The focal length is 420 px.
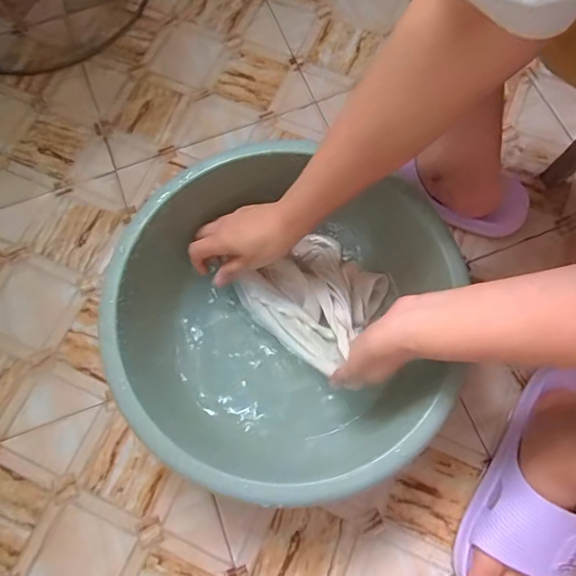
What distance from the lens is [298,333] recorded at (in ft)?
1.590

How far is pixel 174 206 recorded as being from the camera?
44.2 centimetres

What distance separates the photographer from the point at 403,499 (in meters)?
0.459

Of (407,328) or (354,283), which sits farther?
(354,283)

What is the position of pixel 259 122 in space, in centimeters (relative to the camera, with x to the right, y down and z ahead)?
(-4.2, -23.7, 60.5)

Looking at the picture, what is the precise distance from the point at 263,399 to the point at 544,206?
44.0cm

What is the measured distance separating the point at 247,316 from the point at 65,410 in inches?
9.35

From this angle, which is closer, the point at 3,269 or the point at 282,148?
the point at 282,148

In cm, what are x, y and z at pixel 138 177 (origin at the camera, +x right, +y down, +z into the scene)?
(-20.6, -15.2, 58.1)

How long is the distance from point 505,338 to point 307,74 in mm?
501

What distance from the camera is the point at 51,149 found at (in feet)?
1.944

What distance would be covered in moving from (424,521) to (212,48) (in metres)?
0.687

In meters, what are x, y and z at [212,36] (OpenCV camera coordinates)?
(-0.115, -0.383, 0.641)

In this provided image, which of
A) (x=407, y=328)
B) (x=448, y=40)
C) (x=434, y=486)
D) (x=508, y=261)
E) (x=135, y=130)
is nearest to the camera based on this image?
(x=448, y=40)

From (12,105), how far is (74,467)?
513 mm

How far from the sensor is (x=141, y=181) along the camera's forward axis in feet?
1.895

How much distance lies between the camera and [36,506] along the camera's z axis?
458 mm

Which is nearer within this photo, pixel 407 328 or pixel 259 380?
pixel 407 328

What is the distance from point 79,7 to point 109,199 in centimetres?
34.6

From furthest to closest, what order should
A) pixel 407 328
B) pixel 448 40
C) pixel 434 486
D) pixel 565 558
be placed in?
pixel 434 486, pixel 565 558, pixel 407 328, pixel 448 40

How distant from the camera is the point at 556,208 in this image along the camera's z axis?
0.552 meters

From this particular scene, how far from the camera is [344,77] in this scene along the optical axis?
2.037ft

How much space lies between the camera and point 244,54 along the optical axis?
635mm
